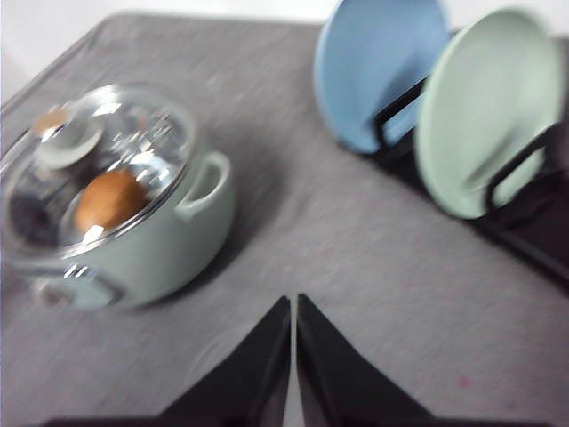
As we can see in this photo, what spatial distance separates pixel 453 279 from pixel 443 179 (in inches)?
4.12

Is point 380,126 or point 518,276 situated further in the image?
point 380,126

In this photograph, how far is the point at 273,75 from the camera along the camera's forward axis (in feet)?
2.244

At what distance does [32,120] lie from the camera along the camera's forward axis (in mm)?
761

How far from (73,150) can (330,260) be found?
28.5 cm

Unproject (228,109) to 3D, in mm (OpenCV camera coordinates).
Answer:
(-103, -166, 653)

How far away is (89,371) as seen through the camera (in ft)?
1.423

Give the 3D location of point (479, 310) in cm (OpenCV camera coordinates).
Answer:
(18.0, 9.4, 38.8)

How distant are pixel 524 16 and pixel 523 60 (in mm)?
53

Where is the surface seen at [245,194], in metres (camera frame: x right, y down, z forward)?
(-0.062, -0.024, 0.538)

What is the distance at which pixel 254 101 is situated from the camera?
0.652 meters

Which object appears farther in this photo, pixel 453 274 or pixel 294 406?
pixel 453 274

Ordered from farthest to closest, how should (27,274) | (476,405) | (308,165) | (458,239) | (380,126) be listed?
(308,165), (380,126), (458,239), (27,274), (476,405)

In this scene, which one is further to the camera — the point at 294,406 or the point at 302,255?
the point at 302,255

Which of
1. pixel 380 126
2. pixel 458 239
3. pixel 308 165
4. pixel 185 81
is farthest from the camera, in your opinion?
pixel 185 81

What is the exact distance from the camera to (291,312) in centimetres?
11.2

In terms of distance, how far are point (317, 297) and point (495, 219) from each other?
0.198 metres

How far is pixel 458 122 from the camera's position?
39.2cm

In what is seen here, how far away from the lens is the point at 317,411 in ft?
0.270

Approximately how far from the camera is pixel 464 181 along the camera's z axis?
41.7 cm

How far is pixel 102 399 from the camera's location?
16.22 inches

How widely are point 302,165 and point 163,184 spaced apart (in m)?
0.189

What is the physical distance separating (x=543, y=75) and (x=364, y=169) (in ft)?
0.701
